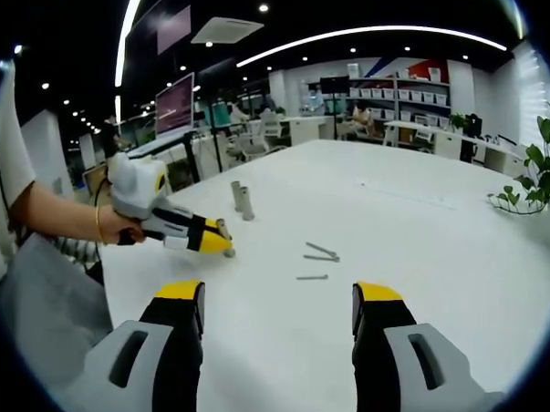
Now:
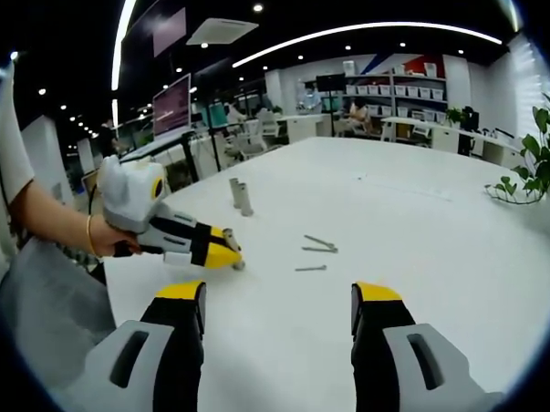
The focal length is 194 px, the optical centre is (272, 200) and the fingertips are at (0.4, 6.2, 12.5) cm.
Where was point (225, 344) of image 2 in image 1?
[224, 349]
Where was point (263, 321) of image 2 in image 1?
[262, 328]
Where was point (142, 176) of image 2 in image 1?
[149, 170]
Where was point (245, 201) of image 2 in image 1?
[247, 205]
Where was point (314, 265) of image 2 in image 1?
[316, 274]
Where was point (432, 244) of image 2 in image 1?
[434, 253]
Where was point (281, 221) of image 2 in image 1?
[282, 226]
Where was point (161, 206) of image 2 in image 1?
[162, 200]
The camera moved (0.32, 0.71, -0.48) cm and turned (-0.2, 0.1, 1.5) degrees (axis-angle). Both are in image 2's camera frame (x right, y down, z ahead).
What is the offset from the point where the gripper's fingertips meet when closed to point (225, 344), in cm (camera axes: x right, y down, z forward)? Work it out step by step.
Match in image 1: (224, 349)
Lens distortion: too large to triangulate
Estimated depth: about 15.4 cm
Right of the camera: about -4.9 cm
Down from the camera: about 14.8 cm
Offset = (right, down, depth) - fingertips = (-4.9, 14.8, 15.4) - (0.4, 6.2, 12.5) = (-5.3, 8.6, 2.9) cm
If I closed now, would that point be between the fingertips? no
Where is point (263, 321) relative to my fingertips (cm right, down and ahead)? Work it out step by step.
Match in image 1: (262, 328)
Lens distortion: too large to triangulate
Estimated depth: about 17.9 cm
Right of the camera: about -1.1 cm
Down from the camera: about 13.1 cm
Offset = (right, down, depth) - fingertips = (-1.1, 13.1, 17.9) - (0.4, 6.2, 12.5) = (-1.5, 6.9, 5.4) cm
If I closed now, would that point be between the fingertips? no
